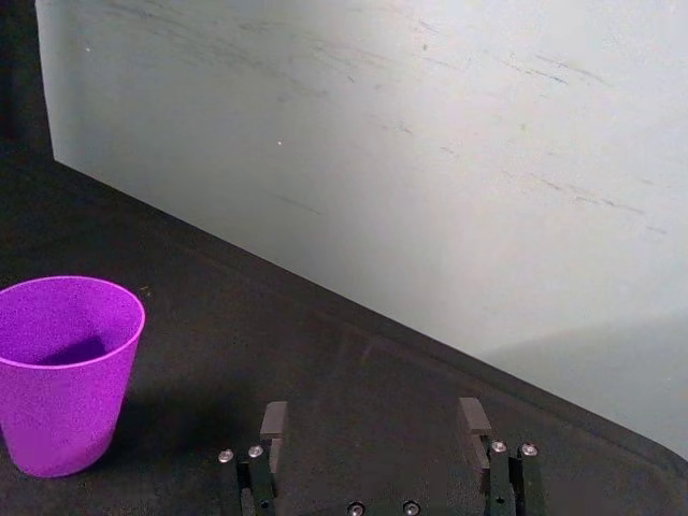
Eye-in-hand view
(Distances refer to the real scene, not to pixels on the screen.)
How far off is pixel (202, 155) from pixel (28, 252)? Use a full sentence. -> distance from pixel (28, 252) to pixel (202, 155) is roughly 0.463 meters
Pixel (509, 428) is less than 0.6 meters from camera, true? Yes or no? -> Yes
how far away is pixel (99, 169) from the camera in this shot
Use a full sentence. -> The image puts pixel (99, 169) at a depth of 0.870 meters.
I'd like the distance from the camera to pixel (202, 155). Use a full sentence. -> Judging by eye, pixel (202, 155) is 0.776 meters from the camera.
Report the depth value at pixel (534, 226). Use a full sentence. -> Pixel (534, 226) lies at roughly 0.638 meters from the camera.
Range to pixel (62, 102)? Use a full sentence. -> The depth at pixel (62, 102) is 0.837 meters.
